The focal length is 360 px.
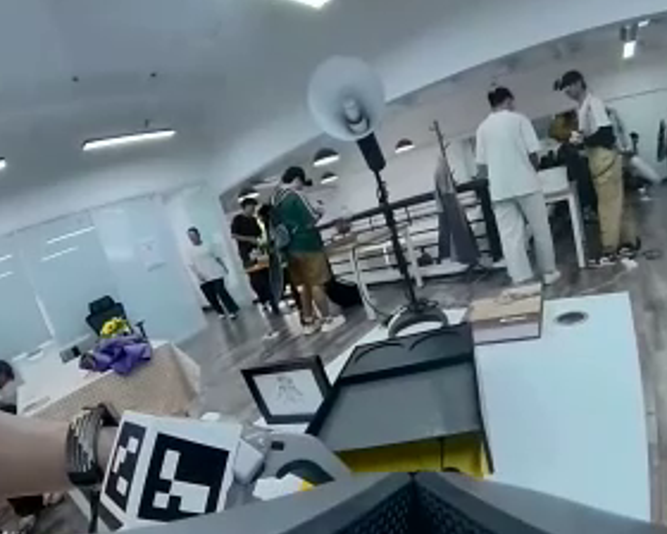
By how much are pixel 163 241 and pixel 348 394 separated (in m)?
6.059

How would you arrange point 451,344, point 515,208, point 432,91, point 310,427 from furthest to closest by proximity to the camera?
point 432,91
point 515,208
point 451,344
point 310,427

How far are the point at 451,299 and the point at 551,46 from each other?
2.616 m

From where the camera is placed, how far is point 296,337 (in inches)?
148.84

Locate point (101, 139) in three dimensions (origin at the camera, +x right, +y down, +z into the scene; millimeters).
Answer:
(-2873, -1565, 4149)

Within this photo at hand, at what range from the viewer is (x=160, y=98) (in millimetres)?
5237

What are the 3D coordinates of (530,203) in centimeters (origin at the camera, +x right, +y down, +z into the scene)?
(157.4, -54.7, 264.0)

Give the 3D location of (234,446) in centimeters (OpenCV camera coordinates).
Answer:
(-7.0, 11.9, 22.8)

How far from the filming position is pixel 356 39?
3851 millimetres

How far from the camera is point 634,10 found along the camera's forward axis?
6.618 ft

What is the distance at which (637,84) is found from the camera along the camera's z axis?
4398 millimetres

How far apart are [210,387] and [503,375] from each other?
3.225 meters

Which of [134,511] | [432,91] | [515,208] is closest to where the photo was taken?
[134,511]

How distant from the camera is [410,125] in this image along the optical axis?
5.621 metres

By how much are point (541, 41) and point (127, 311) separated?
613.8 centimetres

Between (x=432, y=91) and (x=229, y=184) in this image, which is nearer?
(x=432, y=91)

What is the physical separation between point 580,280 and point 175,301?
563.0 cm

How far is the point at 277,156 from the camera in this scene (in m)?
5.236

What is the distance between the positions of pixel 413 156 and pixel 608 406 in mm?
5880

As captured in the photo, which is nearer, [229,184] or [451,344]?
[451,344]

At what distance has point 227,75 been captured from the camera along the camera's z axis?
5346mm

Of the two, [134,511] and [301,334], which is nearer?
[134,511]

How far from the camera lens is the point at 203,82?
5.261 meters
